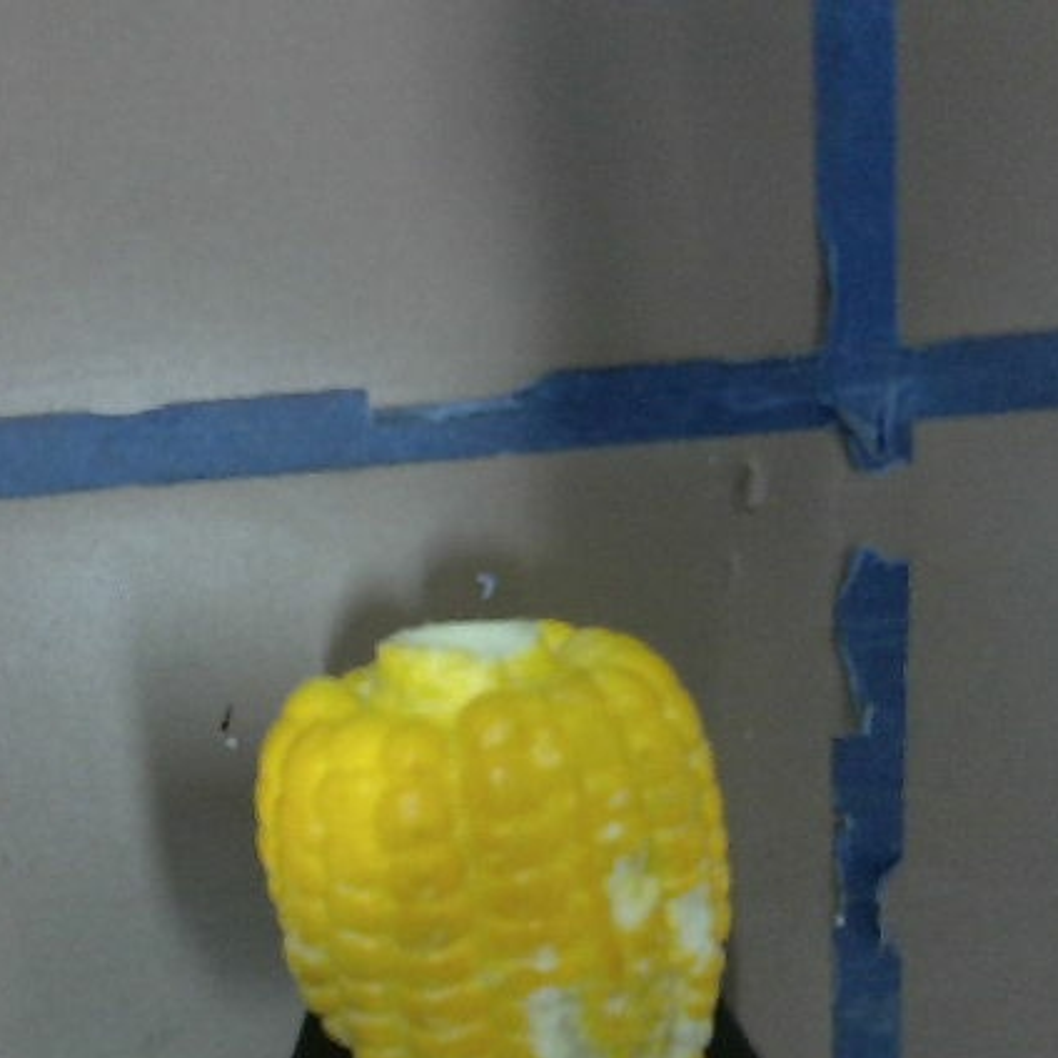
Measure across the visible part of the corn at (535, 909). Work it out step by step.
Physical span ≈ 5.0 cm
Endpoints: (278, 909), (727, 909)
Span in the image = 727 - 278 = 449 px
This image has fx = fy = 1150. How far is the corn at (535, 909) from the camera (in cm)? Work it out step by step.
Distance = focal length · physical span / span in the image = 1150 · 5.0 / 449 = 12.8 cm
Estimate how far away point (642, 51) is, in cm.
14.7
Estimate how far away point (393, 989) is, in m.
0.123
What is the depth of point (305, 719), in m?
0.133
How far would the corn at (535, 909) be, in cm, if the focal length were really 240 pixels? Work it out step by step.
Distance = focal length · physical span / span in the image = 240 · 5.0 / 449 = 2.7 cm
